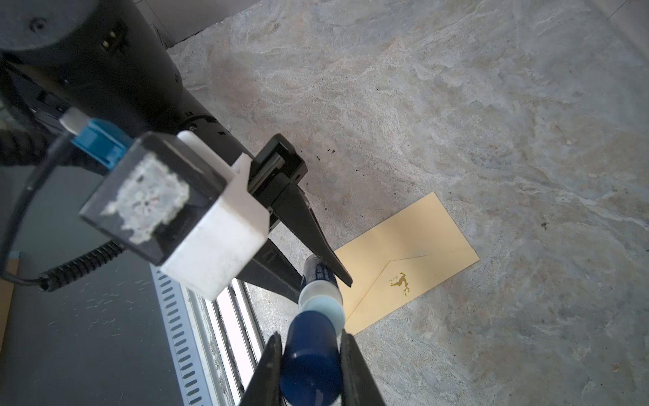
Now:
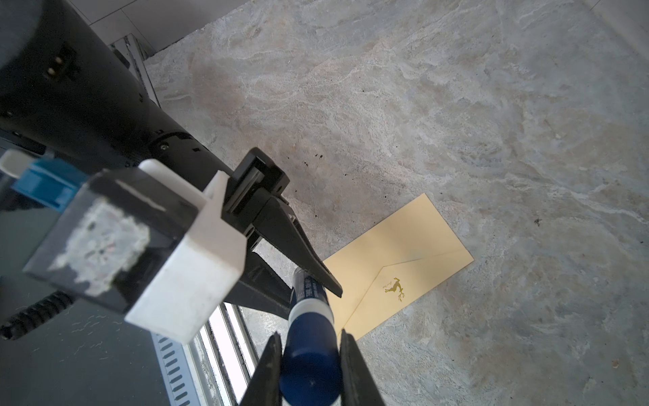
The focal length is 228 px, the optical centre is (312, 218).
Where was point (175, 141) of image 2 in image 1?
[203, 124]
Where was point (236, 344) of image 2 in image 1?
[243, 328]
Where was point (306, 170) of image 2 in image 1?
[318, 163]
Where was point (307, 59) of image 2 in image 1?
[323, 56]
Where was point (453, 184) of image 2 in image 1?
[462, 184]
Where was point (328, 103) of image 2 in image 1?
[342, 100]
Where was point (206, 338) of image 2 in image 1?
[214, 322]
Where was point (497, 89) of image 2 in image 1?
[510, 93]
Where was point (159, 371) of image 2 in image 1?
[168, 350]
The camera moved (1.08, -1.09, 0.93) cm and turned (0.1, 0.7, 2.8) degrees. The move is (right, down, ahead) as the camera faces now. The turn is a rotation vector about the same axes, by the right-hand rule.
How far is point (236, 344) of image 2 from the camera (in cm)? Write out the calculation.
Match in image 1: (243, 328)
Lens distortion: small, but non-square pixels can throw off triangulation
Estimated depth ≈ 33.2 cm
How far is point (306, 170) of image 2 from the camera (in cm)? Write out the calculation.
Match in image 1: (318, 163)
Lens distortion: small
With the camera's turn undone = (318, 163) rotated by (-0.1, -0.7, -2.8) degrees = (313, 163)
Parallax in x = 313 − 306 = 7 px, too small to triangulate
Estimated depth ≈ 37.3 cm
